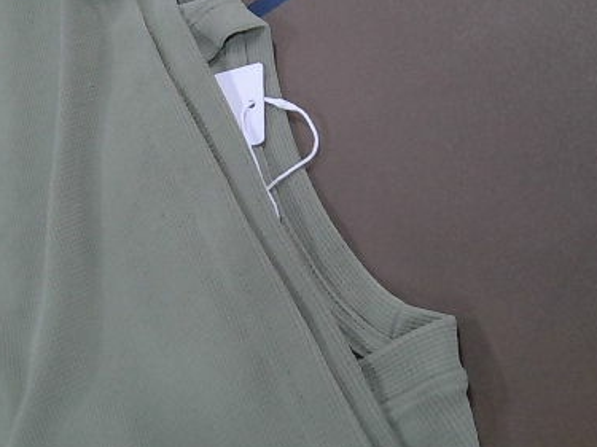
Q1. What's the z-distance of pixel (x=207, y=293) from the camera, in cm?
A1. 31.6

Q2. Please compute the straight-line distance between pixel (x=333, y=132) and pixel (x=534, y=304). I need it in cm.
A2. 10.8

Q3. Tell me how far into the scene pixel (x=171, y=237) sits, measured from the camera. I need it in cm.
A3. 33.2

